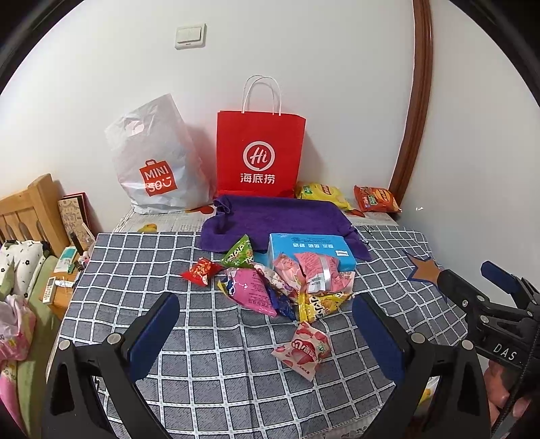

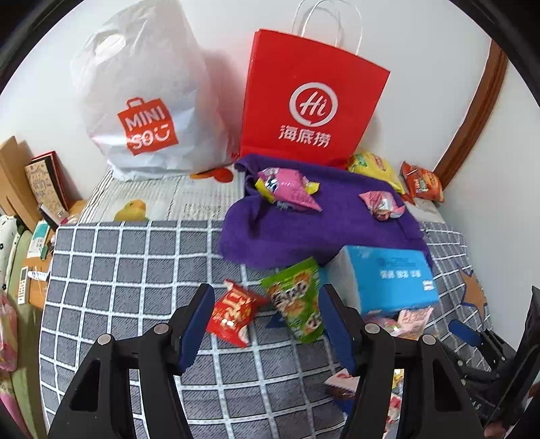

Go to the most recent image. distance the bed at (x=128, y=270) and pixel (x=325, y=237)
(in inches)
Close to 11.0 in.

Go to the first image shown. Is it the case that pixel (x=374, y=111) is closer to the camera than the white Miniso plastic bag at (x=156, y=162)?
No

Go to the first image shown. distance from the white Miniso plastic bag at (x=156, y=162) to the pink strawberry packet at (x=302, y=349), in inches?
Straight line: 19.9 in.

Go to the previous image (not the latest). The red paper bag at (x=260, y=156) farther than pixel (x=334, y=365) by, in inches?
The red paper bag at (x=260, y=156) is 11.1 in farther back.

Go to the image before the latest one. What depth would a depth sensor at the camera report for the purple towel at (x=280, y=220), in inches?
Estimated at 21.6 in.

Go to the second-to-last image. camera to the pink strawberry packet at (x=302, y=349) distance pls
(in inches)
About 9.6 in.

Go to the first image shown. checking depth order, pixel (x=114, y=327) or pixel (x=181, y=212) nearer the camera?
Pixel (x=114, y=327) is nearer.

